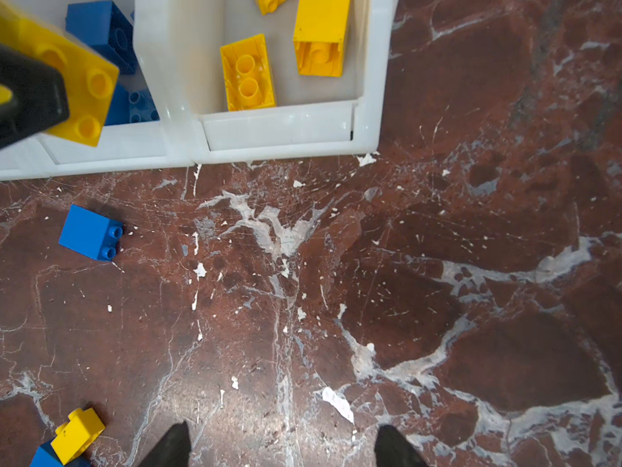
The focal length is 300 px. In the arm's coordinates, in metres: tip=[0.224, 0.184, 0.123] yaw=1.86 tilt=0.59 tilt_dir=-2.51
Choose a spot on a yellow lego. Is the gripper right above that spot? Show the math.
Yellow lego: at (308, 36)
Where the gripper would land: (313, 359)
Gap right in the image: about 0.005 m
Gap up in the image: about 0.192 m
Image right, in the arm's axes = (cos(yaw), sin(yaw)) = (cos(1.86), sin(1.86)) = (-0.285, 0.958)
Image up, in the arm's axes = (-sin(yaw), cos(yaw)) = (-0.958, -0.285)
Move = gap right * image right + gap up * image up = 0.005 * (-0.285, 0.958) + 0.192 * (-0.958, -0.285) = (-0.185, -0.050) m
Goal = tip + move = (0.224, 0.184) + (-0.185, -0.050) = (0.039, 0.134) m
Distance to move = sqrt((-0.185)^2 + (-0.050)^2) = 0.192 m
Lined up (within 0.02 m)? 0.192 >= 0.02, so no
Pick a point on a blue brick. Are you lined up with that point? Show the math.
Blue brick: at (90, 235)
Where the gripper would land: (313, 359)
Gap right in the image: about -0.169 m
Gap up in the image: about 0.086 m
Image right, in the arm's axes = (cos(yaw), sin(yaw)) = (cos(1.86), sin(1.86)) = (-0.285, 0.958)
Image up, in the arm's axes = (-sin(yaw), cos(yaw)) = (-0.958, -0.285)
Move = gap right * image right + gap up * image up = -0.169 * (-0.285, 0.958) + 0.086 * (-0.958, -0.285) = (-0.034, -0.186) m
Goal = tip + move = (0.224, 0.184) + (-0.034, -0.186) = (0.190, -0.002) m
Distance to move = sqrt((-0.034)^2 + (-0.186)^2) = 0.189 m
Lined up (within 0.02 m)? 0.189 >= 0.02, so no
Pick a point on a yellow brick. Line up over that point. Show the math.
Yellow brick: at (249, 89)
Where the gripper would land: (313, 359)
Gap right in the image: about -0.038 m
Gap up in the image: about 0.173 m
Image right, in the arm's axes = (cos(yaw), sin(yaw)) = (cos(1.86), sin(1.86)) = (-0.285, 0.958)
Image up, in the arm's axes = (-sin(yaw), cos(yaw)) = (-0.958, -0.285)
Move = gap right * image right + gap up * image up = -0.038 * (-0.285, 0.958) + 0.173 * (-0.958, -0.285) = (-0.155, -0.086) m
Goal = tip + move = (0.224, 0.184) + (-0.155, -0.086) = (0.069, 0.098) m
Distance to move = sqrt((-0.155)^2 + (-0.086)^2) = 0.177 m
Lined up before moving (within 0.02 m)? 0.177 >= 0.02, so no
